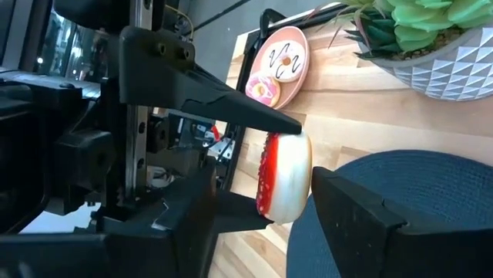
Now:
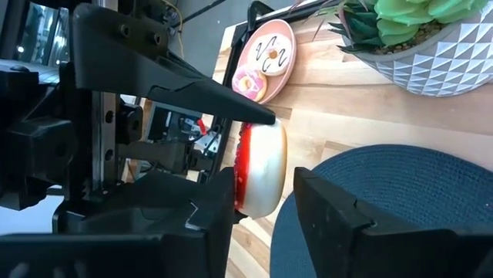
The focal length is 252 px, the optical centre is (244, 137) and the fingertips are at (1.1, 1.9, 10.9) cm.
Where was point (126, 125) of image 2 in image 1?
[155, 135]
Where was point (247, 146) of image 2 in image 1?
[275, 154]
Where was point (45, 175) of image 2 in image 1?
[89, 183]
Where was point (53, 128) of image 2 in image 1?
[97, 140]
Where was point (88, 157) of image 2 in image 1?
[121, 165]
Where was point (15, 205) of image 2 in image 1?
[60, 210]
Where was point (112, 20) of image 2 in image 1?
[150, 40]
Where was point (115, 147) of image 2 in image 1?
[145, 156]
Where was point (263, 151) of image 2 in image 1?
[289, 160]
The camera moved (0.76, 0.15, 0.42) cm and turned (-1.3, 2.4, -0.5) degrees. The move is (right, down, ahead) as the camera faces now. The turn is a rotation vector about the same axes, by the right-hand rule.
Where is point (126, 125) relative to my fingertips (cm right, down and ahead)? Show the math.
Match in image 1: (155, 135)
Lens distortion: small
Corrected for the turn = (155, 135) rotated by (1.3, -2.4, 0.5) degrees = (143, 128)
Shift in x = 143 - 126 = 17 px
Pixels from centre = 143 - 244 = -101 px
Depth = (focal length * move right - pixels from centre * move ahead) / shift = (252 * 0.76 - (-101) * 0.42) / 17 = (191.52 - (-42.42)) / 17 = 233.94 / 17 = 13.8 cm
Right of the camera = (x - centre x) * depth / focal length = (126 - 244) * 13.8 / 252 = -6.5 cm
Down from the camera = (y - centre y) * depth / focal length = (125 - 137) * 13.8 / 252 = -0.7 cm
Offset = (right, down, depth) - fingertips = (-6.5, -0.7, 13.8) - (1.1, 1.9, 10.9) = (-7.6, -2.6, 2.9) cm
Is that point where the fingertips would close? no
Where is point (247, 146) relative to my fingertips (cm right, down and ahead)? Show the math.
Match in image 1: (275, 154)
Lens distortion: small
Corrected for the turn = (275, 154) rotated by (1.3, -2.4, 0.5) degrees = (264, 148)
Shift in x = 264 - 247 = 17 px
Pixels from centre = 264 - 244 = 20 px
Depth = (focal length * move right - pixels from centre * move ahead) / shift = (252 * 0.76 - 20 * 0.42) / 17 = (191.52 - 8.4) / 17 = 183.12 / 17 = 10.8 cm
Right of the camera = (x - centre x) * depth / focal length = (247 - 244) * 10.8 / 252 = 0.1 cm
Down from the camera = (y - centre y) * depth / focal length = (146 - 137) * 10.8 / 252 = 0.4 cm
Offset = (right, down, depth) - fingertips = (0.1, 0.4, 10.8) - (1.1, 1.9, 10.9) = (-1.0, -1.5, -0.1) cm
Is that point where the fingertips would close? maybe
